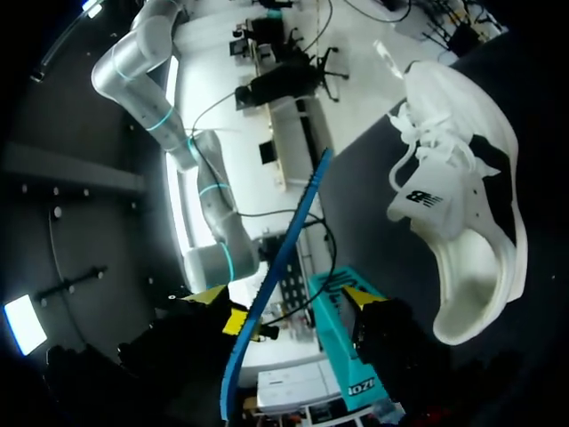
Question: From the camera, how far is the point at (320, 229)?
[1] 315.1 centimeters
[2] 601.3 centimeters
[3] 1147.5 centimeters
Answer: [1]

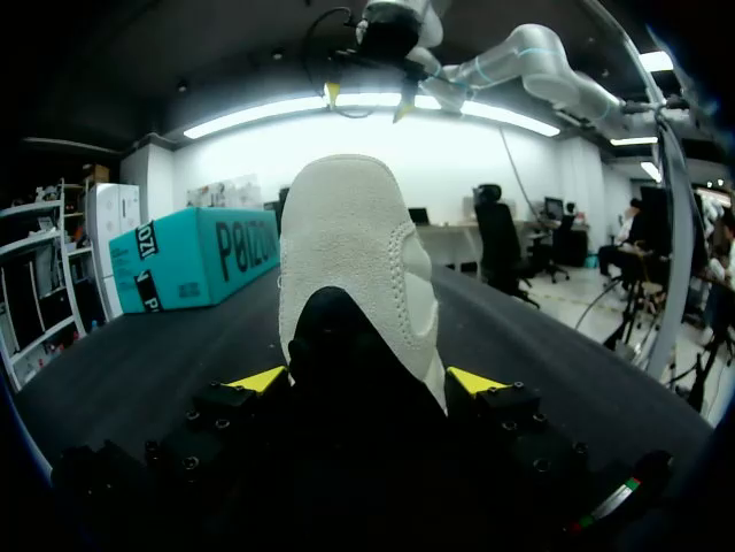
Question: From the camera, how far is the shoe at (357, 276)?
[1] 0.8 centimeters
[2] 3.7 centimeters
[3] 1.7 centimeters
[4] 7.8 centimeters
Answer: [4]

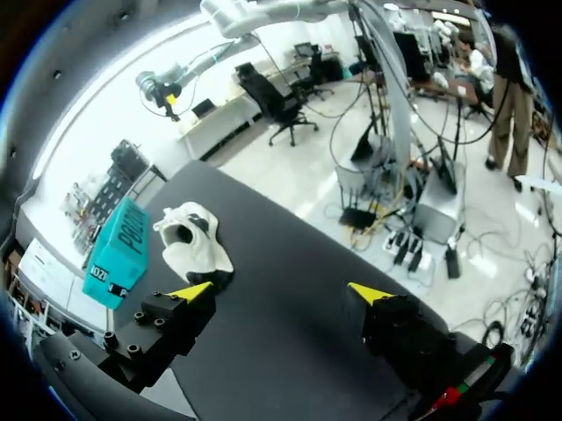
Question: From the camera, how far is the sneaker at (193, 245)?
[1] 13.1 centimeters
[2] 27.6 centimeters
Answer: [2]

